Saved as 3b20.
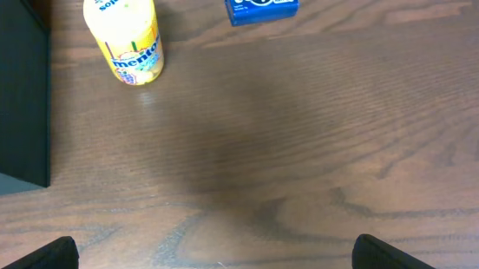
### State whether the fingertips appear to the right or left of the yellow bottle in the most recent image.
right

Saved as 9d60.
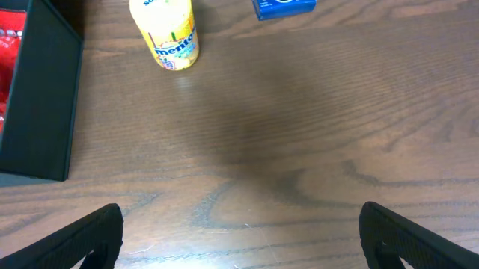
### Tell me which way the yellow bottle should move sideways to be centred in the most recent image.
right

